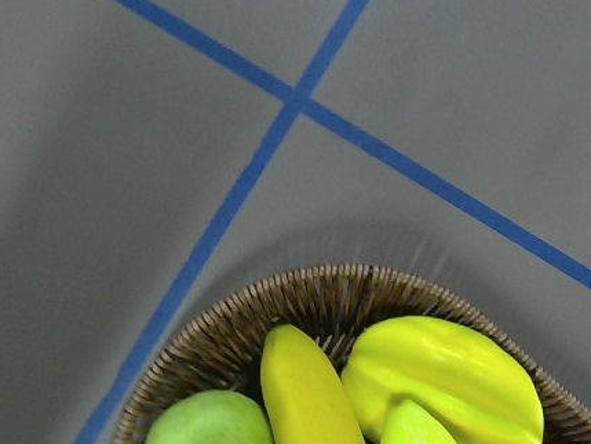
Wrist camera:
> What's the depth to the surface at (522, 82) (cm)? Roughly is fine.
approximately 35 centimetres
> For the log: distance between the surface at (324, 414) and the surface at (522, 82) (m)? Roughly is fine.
approximately 0.21 metres
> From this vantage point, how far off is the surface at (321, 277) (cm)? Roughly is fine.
approximately 30 centimetres
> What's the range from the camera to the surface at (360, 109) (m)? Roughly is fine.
approximately 0.35 metres
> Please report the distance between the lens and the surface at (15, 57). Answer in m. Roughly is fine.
approximately 0.33 metres
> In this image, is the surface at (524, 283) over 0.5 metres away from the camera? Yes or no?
no
